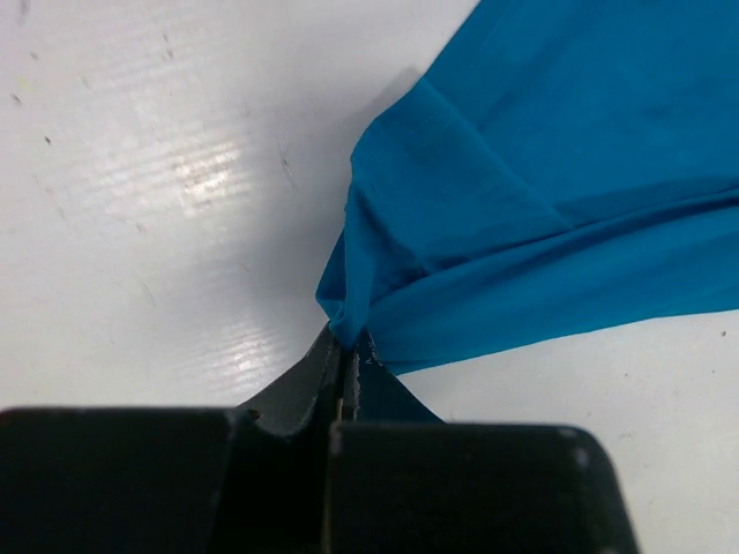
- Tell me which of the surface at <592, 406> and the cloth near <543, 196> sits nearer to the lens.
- the cloth near <543, 196>
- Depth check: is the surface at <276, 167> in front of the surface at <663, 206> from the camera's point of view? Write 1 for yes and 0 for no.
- 1
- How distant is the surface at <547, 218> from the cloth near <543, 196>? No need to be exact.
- approximately 1 centimeter
